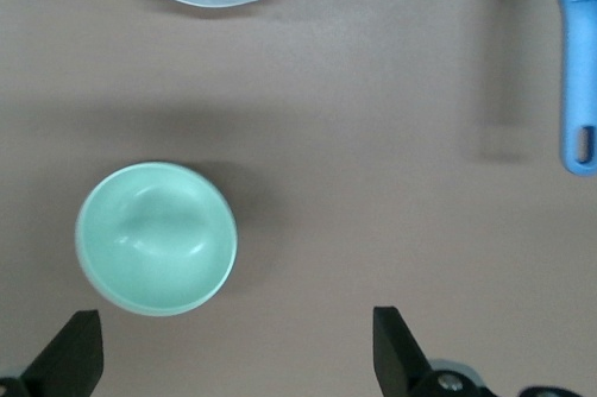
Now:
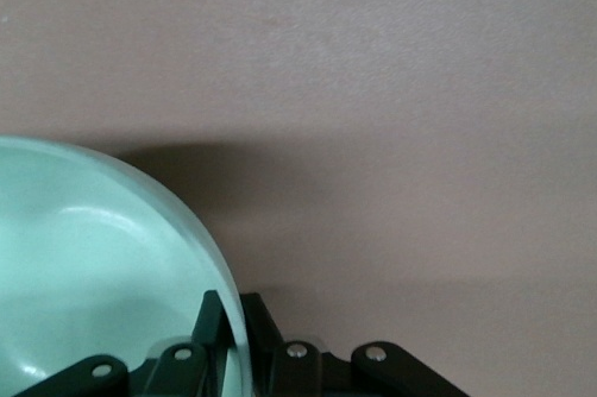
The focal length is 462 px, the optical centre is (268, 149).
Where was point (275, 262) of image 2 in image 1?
[239, 220]
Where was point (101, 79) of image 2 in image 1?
[172, 141]
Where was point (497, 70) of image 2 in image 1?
[333, 148]
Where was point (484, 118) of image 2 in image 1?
[327, 167]
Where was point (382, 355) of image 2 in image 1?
on the gripper
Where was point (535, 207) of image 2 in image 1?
[347, 204]
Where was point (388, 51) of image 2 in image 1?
[289, 138]
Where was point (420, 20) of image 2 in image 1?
[303, 126]
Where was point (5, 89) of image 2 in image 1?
[132, 143]
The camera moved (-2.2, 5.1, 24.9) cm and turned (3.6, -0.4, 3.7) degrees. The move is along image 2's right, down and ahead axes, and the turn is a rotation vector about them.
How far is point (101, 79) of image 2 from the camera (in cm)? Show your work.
Same point in image 1: (172, 141)
Lens distortion: small
Corrected for the turn = (172, 141) rotated by (-3.6, 0.4, -3.7) degrees = (176, 176)
Parallax in y = 176 - 79 = 97 px
Pixels from centre = 176 - 149 = 27 px
Depth = (focal length · move down - pixels from centre · move ahead) / parallax = (462 · 5.1 - 27 · 24.9) / 97 = (2356.2 - 672.3) / 97 = 1683.9 / 97 = 17.4 cm
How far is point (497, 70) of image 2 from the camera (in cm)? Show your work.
Same point in image 1: (333, 148)
Lens distortion: small
Corrected for the turn = (333, 148) rotated by (-3.6, 0.4, -3.7) degrees = (337, 173)
Parallax in x = 337 - 497 = -160 px
Pixels from centre = 337 - 268 = 69 px
Depth = (focal length · move right - pixels from centre · move ahead) / parallax = (462 · (-2.2) - 69 · 24.9) / (-160) = (-1016.4 - 1718.1) / (-160) = -2734.5 / (-160) = 17.1 cm
